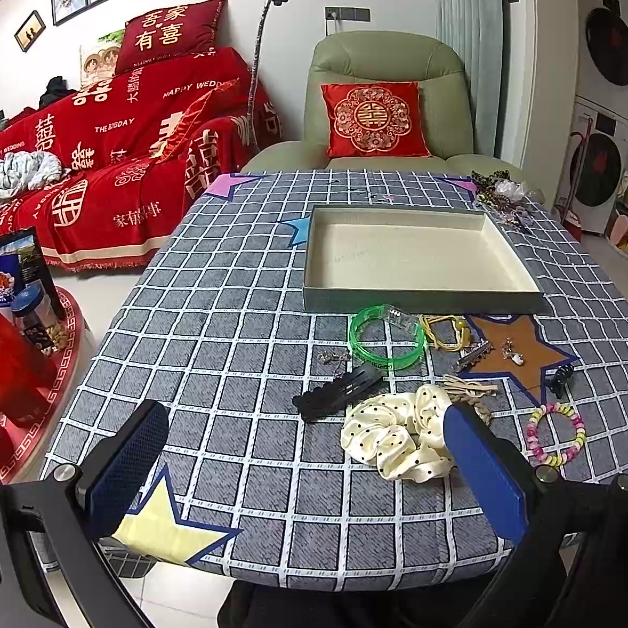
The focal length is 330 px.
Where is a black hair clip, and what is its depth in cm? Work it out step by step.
Position in the image: (346, 389)
Endpoints: (298, 412), (381, 373)
Apparent span = √((381 - 298)² + (412 - 373)²) = 92 px
True span ≈ 8.1 cm
Depth = focal length × true span / apparent span = 330 × 8.1 / 92 = 29.1 cm
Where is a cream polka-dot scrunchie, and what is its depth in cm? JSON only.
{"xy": [381, 431], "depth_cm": 22.3}
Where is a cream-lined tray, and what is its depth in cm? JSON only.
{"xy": [417, 259], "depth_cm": 42.3}
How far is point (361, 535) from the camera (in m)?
0.189
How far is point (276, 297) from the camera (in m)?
0.386
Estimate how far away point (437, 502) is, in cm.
20.0
